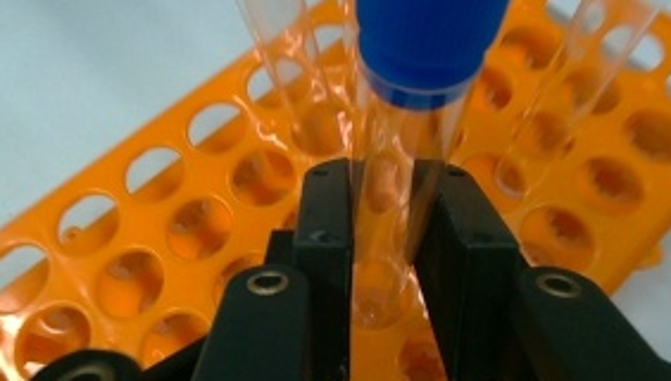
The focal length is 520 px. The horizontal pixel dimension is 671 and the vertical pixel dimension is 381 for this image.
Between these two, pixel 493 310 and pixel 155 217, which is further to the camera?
pixel 155 217

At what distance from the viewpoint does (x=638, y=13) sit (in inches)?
3.92

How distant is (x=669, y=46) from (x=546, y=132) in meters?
0.054

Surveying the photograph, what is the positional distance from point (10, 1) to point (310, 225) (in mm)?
250

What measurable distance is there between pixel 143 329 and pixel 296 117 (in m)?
0.068

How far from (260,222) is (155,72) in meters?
0.118

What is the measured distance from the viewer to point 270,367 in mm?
54

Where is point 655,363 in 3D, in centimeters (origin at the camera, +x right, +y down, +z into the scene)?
(3.3, 1.8, 5.4)

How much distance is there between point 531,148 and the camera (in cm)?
14.5

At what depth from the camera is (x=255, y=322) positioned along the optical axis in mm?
61

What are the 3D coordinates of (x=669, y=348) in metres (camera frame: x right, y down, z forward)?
(0.105, 0.050, 0.166)

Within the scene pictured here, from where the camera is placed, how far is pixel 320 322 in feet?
0.246

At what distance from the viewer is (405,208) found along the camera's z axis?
70 millimetres

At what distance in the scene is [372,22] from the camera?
0.043 m

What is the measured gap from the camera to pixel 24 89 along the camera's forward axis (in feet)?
0.735

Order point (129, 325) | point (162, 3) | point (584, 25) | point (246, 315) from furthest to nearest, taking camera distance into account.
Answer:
point (162, 3)
point (129, 325)
point (584, 25)
point (246, 315)

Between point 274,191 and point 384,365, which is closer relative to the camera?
point 384,365

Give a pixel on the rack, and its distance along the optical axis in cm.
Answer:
(184, 234), 14.4 cm
